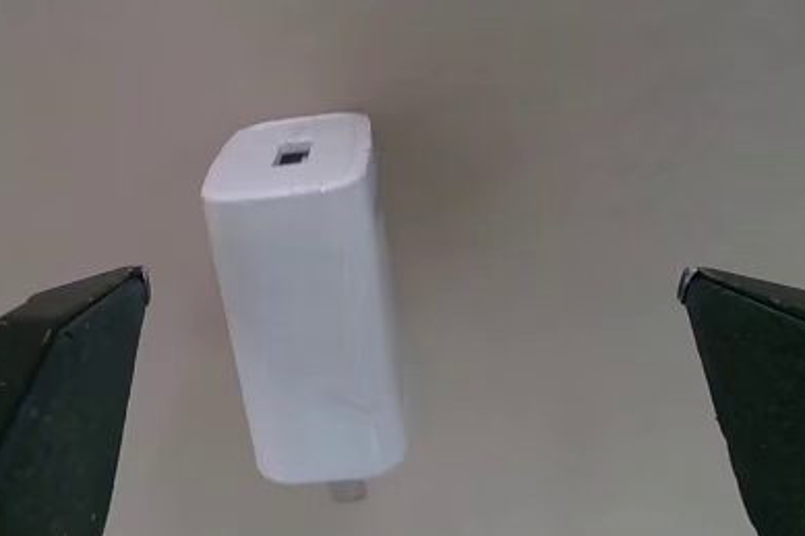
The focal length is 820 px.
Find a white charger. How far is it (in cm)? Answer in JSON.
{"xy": [288, 187], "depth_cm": 10.3}
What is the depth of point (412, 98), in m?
0.128
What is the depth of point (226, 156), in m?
0.116
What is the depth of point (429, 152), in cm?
13.1
